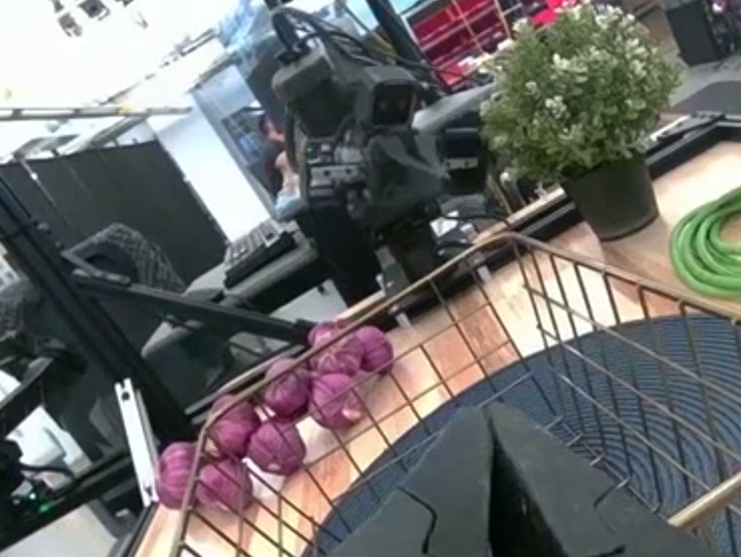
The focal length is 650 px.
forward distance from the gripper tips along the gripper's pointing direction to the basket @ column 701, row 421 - 20.2 centimeters
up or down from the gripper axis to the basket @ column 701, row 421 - down
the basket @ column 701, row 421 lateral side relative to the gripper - right
